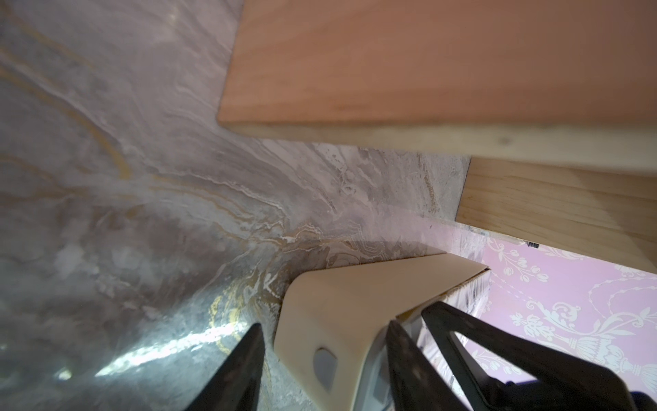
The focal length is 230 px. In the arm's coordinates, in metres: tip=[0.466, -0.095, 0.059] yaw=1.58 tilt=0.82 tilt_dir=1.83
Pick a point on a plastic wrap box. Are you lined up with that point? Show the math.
Plastic wrap box: pixel (341, 307)
Spot straight below the gripper: (267, 285)
Error right in the picture ≈ 0.017 m
Error up in the picture ≈ -0.002 m
Picture right, in the arm's axes = (cos(yaw), sin(yaw)) = (cos(1.58), sin(1.58)) = (-0.009, 1.000)
Picture up, in the arm's axes = (-sin(yaw), cos(yaw)) = (-1.000, -0.009)
Move = error right × picture right + error up × picture up = 0.017 × (-0.009, 1.000) + (-0.002) × (-1.000, -0.009) = (0.002, 0.017) m
Goal = tip + move = (0.466, -0.095) + (0.002, 0.017) = (0.468, -0.078) m
Distance to move = √(0.002² + 0.017²) = 0.017 m
Lined up (within 0.02 m)? 0.017 < 0.02, so yes
